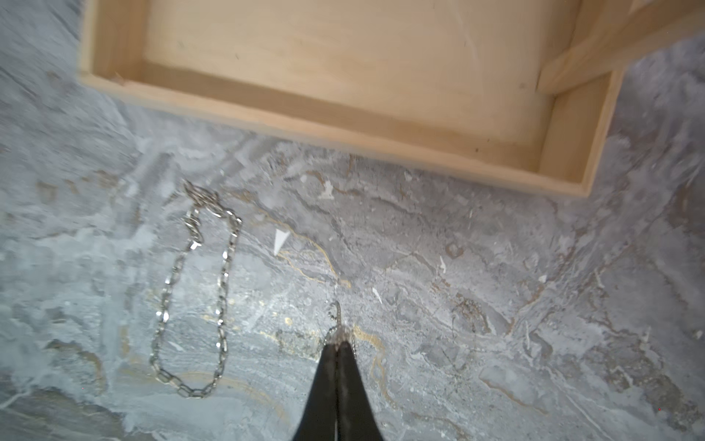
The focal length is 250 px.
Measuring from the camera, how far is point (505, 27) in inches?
6.69

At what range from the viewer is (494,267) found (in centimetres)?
19.0

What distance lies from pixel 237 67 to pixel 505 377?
0.301 m

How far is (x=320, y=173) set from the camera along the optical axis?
181 mm

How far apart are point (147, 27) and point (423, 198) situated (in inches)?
8.72

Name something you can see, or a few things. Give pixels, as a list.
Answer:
- tray [305,122]
- necklace [224,272]

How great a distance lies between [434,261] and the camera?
0.189m

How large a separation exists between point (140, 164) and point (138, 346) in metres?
0.130

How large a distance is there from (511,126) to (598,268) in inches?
4.99

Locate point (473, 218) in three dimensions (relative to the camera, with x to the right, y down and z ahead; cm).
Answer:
(10.2, 0.1, 18.6)

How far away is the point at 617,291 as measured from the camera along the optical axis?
0.637 feet

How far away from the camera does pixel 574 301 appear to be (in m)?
0.194

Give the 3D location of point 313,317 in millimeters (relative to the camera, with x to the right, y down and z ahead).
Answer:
(-20, 73, 191)

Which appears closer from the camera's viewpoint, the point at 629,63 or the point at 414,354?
the point at 629,63

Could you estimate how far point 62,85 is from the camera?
0.172 meters

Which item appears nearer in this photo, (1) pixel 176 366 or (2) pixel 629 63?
(2) pixel 629 63

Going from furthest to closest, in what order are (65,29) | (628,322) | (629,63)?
1. (628,322)
2. (65,29)
3. (629,63)

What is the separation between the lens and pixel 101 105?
0.174m
